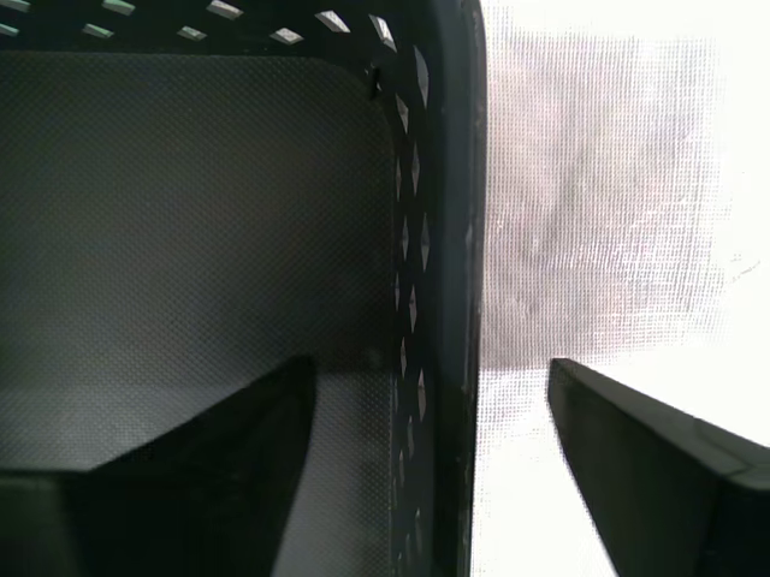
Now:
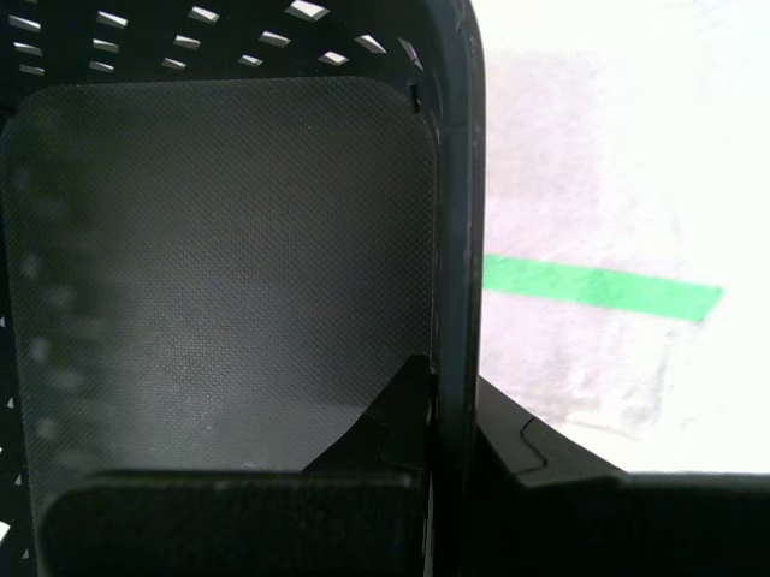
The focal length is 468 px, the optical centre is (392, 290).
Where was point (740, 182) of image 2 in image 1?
out of view
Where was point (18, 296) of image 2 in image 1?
out of view
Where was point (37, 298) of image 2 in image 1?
out of view
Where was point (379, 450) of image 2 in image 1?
on the gripper
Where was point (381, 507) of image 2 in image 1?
on the gripper
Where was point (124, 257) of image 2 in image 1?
out of view
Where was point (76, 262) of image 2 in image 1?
out of view
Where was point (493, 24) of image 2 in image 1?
out of view
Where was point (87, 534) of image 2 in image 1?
on the gripper
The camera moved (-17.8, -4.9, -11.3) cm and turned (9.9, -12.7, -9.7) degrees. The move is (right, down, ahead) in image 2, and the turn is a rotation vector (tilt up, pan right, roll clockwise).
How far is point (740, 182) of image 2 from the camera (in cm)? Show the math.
Same point in image 1: out of view, so can't triangulate
Estimated depth ~ 23.2 cm
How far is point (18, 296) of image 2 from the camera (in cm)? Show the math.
Same point in image 1: out of view, so can't triangulate
Estimated depth ~ 18.8 cm
